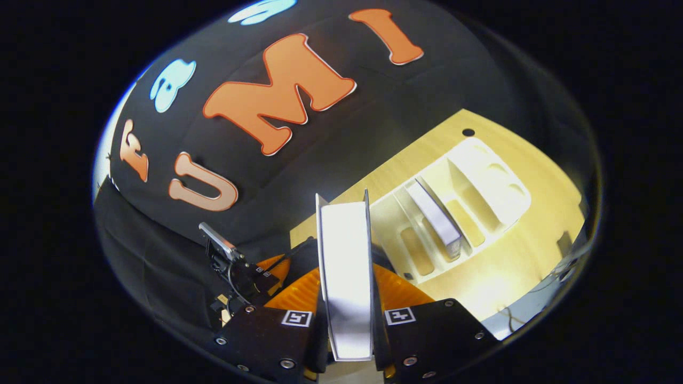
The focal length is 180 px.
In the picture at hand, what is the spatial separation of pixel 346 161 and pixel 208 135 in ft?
1.596

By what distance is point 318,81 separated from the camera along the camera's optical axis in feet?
1.137

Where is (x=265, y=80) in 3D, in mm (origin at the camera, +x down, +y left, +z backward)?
(-326, 191, -296)

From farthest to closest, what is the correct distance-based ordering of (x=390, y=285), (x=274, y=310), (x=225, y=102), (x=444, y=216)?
(x=225, y=102)
(x=444, y=216)
(x=390, y=285)
(x=274, y=310)

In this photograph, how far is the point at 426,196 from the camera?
29.1cm

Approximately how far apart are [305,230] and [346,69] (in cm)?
77.3

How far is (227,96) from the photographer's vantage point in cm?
28.6

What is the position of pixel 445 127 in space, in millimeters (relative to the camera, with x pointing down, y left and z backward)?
(-335, -437, -576)

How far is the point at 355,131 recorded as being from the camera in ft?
1.724

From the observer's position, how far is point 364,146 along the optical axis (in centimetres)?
59.1

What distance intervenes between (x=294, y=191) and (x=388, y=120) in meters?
0.462

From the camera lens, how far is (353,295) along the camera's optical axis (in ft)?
0.292

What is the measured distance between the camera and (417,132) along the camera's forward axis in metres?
0.600

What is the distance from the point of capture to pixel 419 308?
0.064m

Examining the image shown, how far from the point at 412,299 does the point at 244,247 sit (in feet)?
3.081

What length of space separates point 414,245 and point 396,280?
39.6 centimetres

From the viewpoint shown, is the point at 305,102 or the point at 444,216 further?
the point at 305,102

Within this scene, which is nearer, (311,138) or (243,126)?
(243,126)

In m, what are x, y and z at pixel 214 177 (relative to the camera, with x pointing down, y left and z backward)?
(-0.074, 0.443, -0.463)

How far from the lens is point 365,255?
0.094 m

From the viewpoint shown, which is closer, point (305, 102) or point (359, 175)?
point (305, 102)

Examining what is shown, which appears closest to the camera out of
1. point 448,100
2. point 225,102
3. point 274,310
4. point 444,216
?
point 274,310

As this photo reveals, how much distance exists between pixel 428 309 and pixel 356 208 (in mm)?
78
